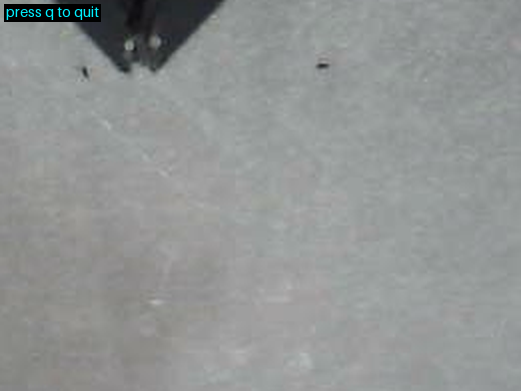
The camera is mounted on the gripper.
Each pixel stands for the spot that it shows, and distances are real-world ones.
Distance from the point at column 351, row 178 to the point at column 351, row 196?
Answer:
1.0 cm.
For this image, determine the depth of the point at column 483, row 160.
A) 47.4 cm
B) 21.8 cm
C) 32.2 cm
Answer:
C
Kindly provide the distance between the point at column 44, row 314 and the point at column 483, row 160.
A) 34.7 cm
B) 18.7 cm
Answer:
B
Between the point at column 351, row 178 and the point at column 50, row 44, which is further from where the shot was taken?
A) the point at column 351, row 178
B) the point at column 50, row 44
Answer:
A
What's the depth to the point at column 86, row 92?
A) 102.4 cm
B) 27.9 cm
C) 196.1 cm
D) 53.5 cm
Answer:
B
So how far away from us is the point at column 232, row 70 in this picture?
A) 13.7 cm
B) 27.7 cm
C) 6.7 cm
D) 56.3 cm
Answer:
B
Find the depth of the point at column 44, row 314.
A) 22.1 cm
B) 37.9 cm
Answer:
B
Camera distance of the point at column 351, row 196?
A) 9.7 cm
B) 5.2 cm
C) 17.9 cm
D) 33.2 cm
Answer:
D
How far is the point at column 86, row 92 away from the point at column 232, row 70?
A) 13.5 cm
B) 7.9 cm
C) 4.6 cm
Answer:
C
